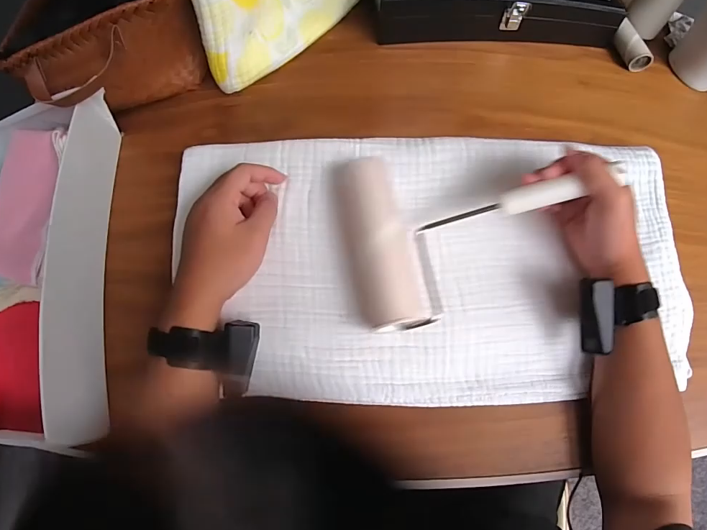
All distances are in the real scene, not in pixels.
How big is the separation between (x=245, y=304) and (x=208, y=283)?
5.6 centimetres

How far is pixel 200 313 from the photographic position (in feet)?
1.214

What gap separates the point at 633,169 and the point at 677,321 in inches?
7.13

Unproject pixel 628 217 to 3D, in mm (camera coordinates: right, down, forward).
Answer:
(239, -47, 335)

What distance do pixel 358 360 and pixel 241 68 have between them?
0.358 metres

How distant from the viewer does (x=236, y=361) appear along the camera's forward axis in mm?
378

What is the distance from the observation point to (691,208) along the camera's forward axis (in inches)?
16.79

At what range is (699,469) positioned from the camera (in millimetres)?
915

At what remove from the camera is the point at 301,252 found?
17.02 inches

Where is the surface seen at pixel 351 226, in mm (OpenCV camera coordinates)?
(-2, -36, 415)

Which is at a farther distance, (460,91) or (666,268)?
(460,91)

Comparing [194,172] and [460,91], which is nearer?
[194,172]

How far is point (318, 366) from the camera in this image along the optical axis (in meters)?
0.403

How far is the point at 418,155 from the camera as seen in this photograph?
451 mm

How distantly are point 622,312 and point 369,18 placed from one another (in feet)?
1.595

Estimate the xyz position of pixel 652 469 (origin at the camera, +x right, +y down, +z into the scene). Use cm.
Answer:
(26.4, 18.1, 29.7)

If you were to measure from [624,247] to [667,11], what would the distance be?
0.450 meters

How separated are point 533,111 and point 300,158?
11.11 inches

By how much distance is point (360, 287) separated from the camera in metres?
0.403

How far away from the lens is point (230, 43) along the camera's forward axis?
441 millimetres
